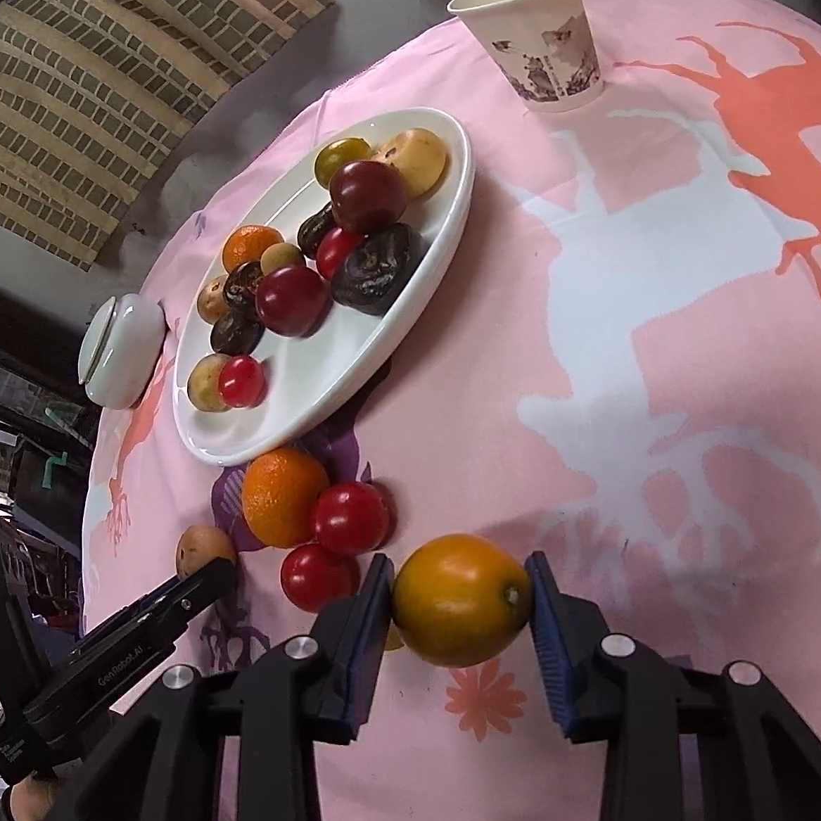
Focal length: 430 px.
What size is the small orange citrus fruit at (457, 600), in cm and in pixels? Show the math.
Physical size ≈ 3.6 cm
Endpoints: (405, 560), (512, 643)
Size in the image = sqrt((512 - 405)^2 + (643 - 560)^2) = 135 px
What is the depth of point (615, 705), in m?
0.064
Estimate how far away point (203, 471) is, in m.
0.265
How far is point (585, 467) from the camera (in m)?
0.141
